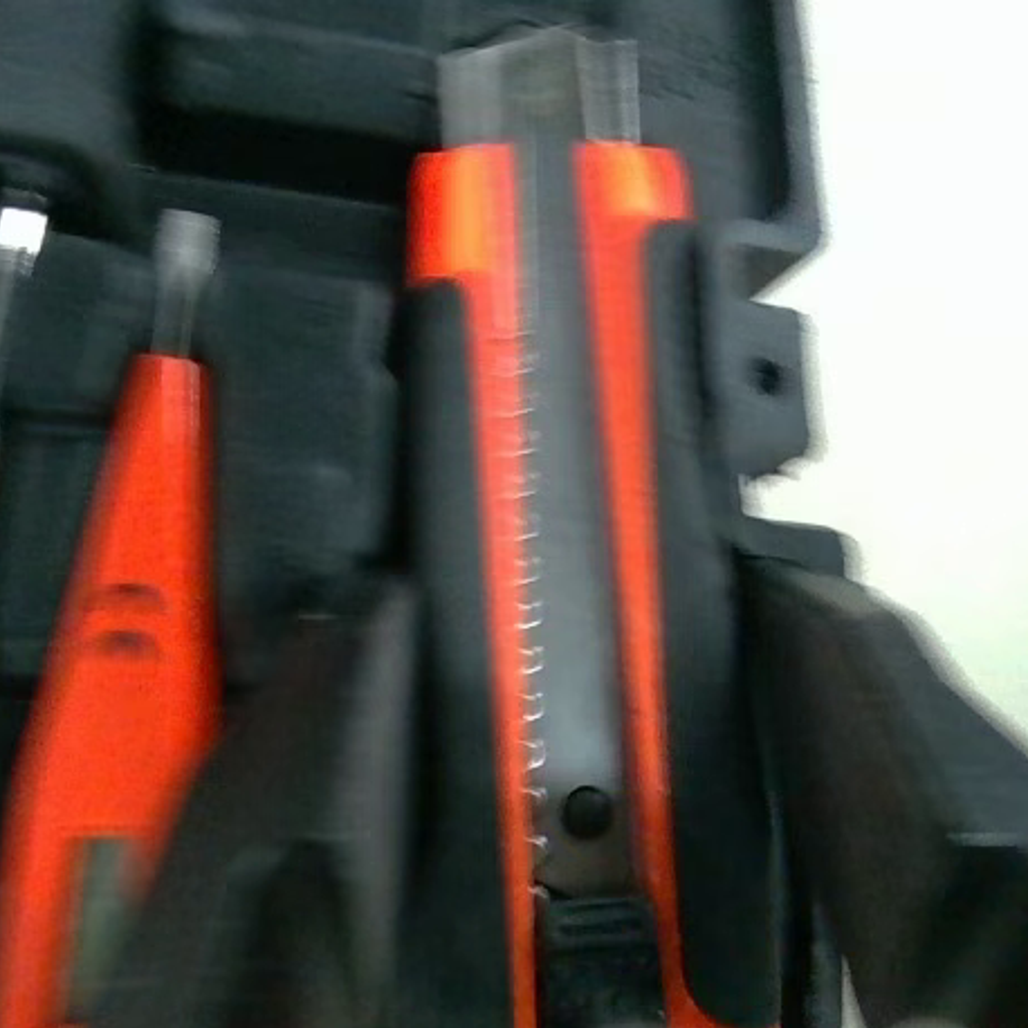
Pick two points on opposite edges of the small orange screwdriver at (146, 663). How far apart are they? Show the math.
Actual size ≈ 1.6 cm
Opposite edges: (54, 639), (218, 683)
Apparent size = √((218 − 54)² + (683 − 639)²) = 170 px
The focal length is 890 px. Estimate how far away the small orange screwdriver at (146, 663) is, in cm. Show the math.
Distance = focal length × actual size ÷ apparent size = 890 × 1.6 ÷ 170 = 8.4 cm
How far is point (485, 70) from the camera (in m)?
0.113
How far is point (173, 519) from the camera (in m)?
0.085
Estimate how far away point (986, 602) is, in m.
0.135
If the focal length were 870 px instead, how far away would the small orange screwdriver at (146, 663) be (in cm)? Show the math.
Distance = focal length × actual size ÷ apparent size = 870 × 1.6 ÷ 170 = 8.2 cm
